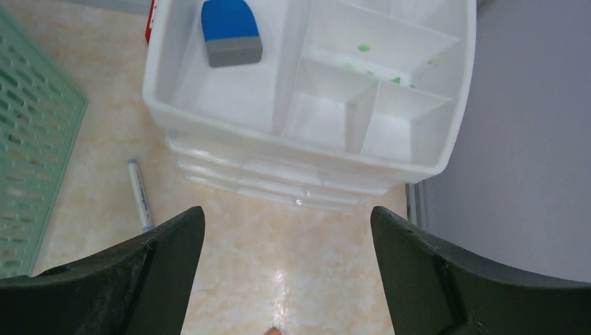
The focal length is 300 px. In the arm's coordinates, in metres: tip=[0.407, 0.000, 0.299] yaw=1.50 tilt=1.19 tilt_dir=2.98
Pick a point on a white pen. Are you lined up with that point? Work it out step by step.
White pen: at (142, 206)
Where the gripper would land if lowered vertically: (246, 246)
Offset right in the image ≈ -0.137 m
Offset up in the image ≈ 0.047 m
Image right, in the arm's axes = (cos(yaw), sin(yaw)) = (cos(1.50), sin(1.50)) = (0.071, 0.997)
Image up, in the arm's axes = (-sin(yaw), cos(yaw)) = (-0.997, 0.071)
Move = offset right × image right + offset up × image up = -0.137 × (0.071, 0.997) + 0.047 × (-0.997, 0.071) = (-0.057, -0.133) m
New position = tip + move = (0.407, 0.000) + (-0.057, -0.133) = (0.350, -0.133) m
Distance to move = √((-0.057)² + (-0.133)²) = 0.145 m
Lined up (within 0.02 m)? 0.145 ≥ 0.02, so no
